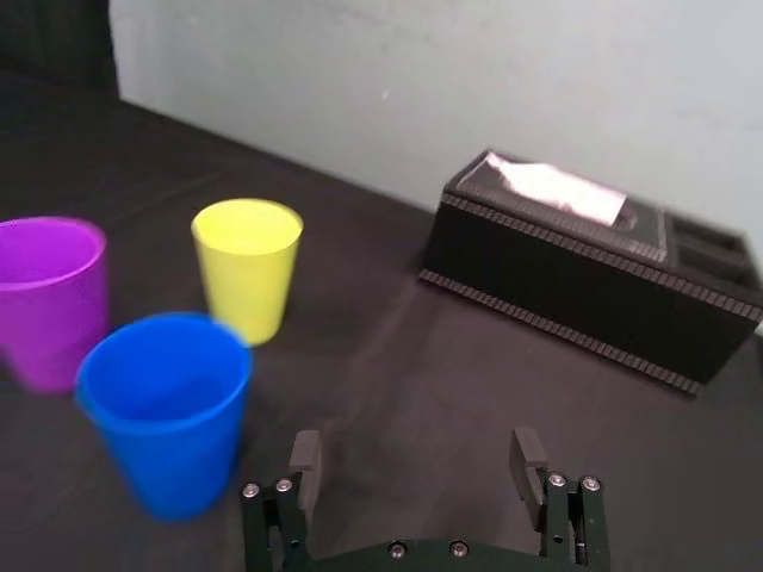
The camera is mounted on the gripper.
- Give me a length estimate for the blue cup located at (162, 384). (Unit: cm)
= 8.5
- How far apart are the blue cup located at (162, 384) and the yellow-green cup located at (247, 237) in real space, point to point, in cm?
= 12.5
- Of the yellow-green cup located at (247, 237) and the purple cup located at (54, 297), which lies nearer to the camera?
= purple cup
